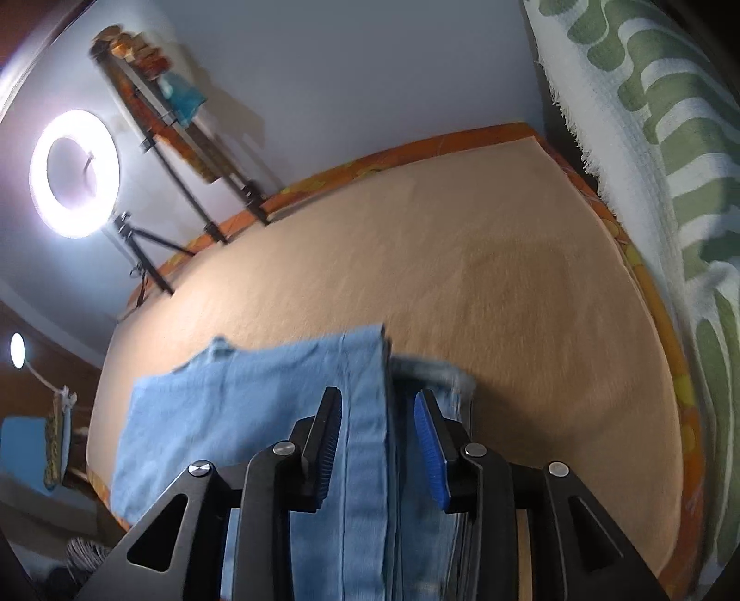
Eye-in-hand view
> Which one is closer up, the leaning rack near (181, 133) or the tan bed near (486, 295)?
The tan bed.
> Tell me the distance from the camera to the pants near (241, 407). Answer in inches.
9.0 inches.
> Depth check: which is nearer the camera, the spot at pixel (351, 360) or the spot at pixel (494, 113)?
The spot at pixel (351, 360).
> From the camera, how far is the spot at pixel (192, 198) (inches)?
15.1 inches.
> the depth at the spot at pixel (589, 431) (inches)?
5.6 inches.
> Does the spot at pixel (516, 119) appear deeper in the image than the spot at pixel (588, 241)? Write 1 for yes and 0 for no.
1
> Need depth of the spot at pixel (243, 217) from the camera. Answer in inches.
19.5 inches.
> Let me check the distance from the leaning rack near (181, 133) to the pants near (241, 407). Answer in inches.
15.1 inches.
